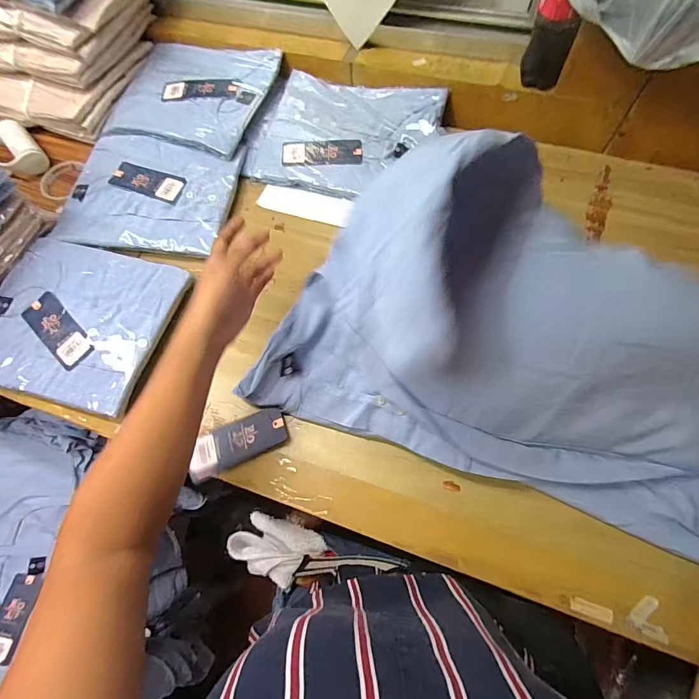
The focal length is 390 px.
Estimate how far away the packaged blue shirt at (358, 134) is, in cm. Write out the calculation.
Endpoints: (270, 107), (441, 128)
Real size ≈ 26.6 cm
Apparent size = √((441 − 270)² + (128 − 107)²) = 172 px
Distance = focal length × real size / apparent size = 390 × 26.6 / 172 = 60.3 cm
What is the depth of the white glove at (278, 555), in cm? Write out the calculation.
Endpoints: (229, 536), (290, 586)
Real size ≈ 10.3 cm
Apparent size = √((290 − 229)² + (586 − 536)²) = 79 px
Distance = focal length × real size / apparent size = 390 × 10.3 / 79 = 50.8 cm
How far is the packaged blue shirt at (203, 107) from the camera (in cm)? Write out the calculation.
Endpoints: (101, 134), (281, 53)
Real size ≈ 31.7 cm
Apparent size = √((281 − 101)² + (134 − 53)²) = 197 px
Distance = focal length × real size / apparent size = 390 × 31.7 / 197 = 62.8 cm
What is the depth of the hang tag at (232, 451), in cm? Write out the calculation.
Endpoints: (189, 467), (285, 421)
Real size ≈ 12.4 cm
Apparent size = √((285 − 189)² + (467 − 421)²) = 106 px
Distance = focal length × real size / apparent size = 390 × 12.4 / 106 = 45.6 cm
